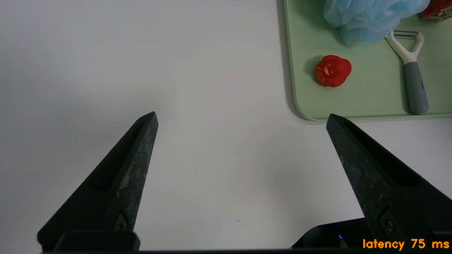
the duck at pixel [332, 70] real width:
4.5 cm
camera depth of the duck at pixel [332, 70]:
31.4 cm
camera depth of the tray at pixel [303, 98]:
32.6 cm
